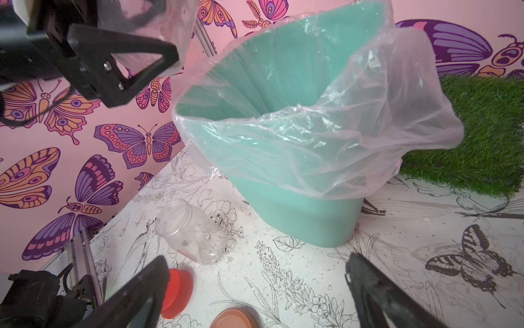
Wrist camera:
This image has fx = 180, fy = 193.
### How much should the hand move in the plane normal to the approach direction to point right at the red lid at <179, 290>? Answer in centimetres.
13.9 cm to the left / 24.8 cm down

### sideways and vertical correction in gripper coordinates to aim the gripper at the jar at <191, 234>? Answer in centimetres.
10.9 cm to the left / 14.6 cm down

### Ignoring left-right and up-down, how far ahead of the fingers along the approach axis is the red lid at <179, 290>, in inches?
5.2 in

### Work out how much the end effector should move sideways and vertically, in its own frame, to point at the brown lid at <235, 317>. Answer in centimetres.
3.4 cm to the left / 22.8 cm down

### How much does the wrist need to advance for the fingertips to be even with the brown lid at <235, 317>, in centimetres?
8.5 cm

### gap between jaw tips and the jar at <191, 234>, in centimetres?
24.0 cm

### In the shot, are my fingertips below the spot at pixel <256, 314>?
no

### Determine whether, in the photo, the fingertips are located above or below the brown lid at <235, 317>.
above

